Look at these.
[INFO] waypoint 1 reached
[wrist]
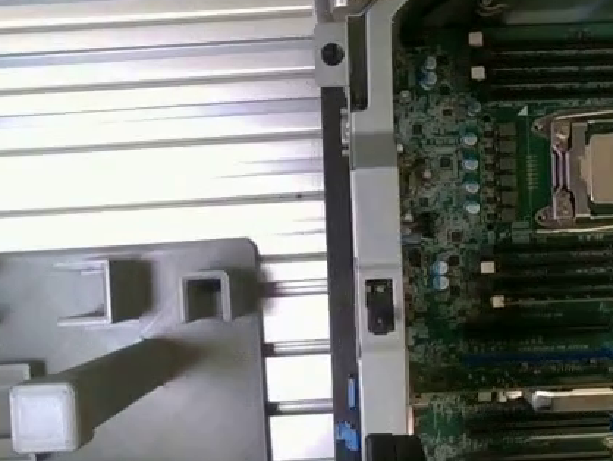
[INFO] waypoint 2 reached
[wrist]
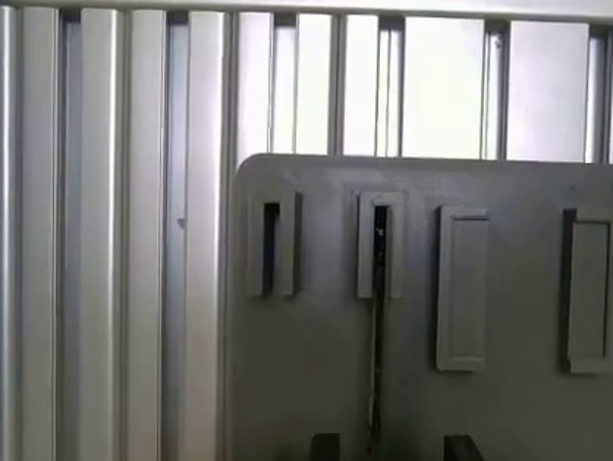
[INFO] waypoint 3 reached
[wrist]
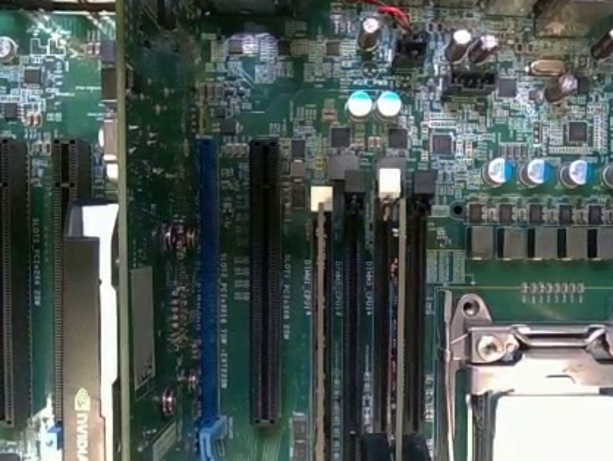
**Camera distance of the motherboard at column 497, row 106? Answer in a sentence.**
Its depth is about 0.190 m.

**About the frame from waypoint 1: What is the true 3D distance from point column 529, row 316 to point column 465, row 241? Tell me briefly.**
Roughly 0.061 m.

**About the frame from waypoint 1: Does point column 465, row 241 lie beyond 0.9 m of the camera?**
nope

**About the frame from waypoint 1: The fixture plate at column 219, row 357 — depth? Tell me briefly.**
Depth: 0.373 m.

